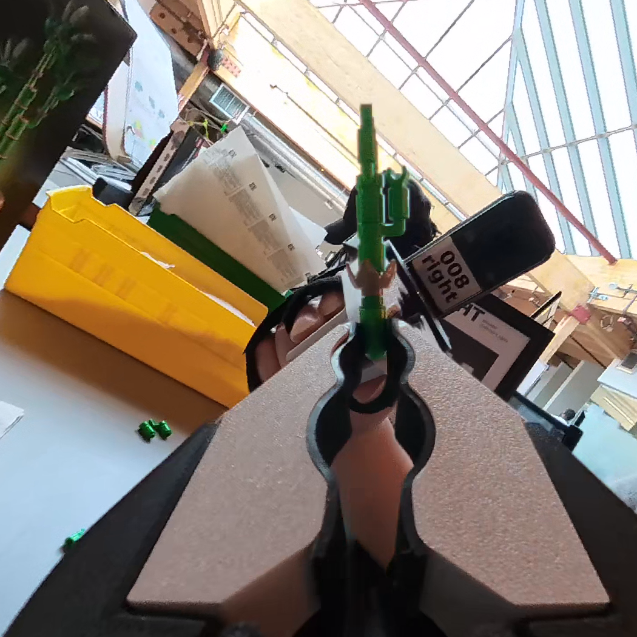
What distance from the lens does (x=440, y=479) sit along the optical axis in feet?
0.26

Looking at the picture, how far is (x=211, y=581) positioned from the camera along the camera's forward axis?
0.07 meters

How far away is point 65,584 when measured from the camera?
0.07 metres

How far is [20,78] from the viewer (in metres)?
0.42

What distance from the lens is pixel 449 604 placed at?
0.06 meters

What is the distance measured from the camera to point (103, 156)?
1.35 meters

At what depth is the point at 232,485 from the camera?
8.1cm

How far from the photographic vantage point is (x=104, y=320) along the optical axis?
1.761 feet

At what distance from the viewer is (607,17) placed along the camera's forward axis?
15.865 ft
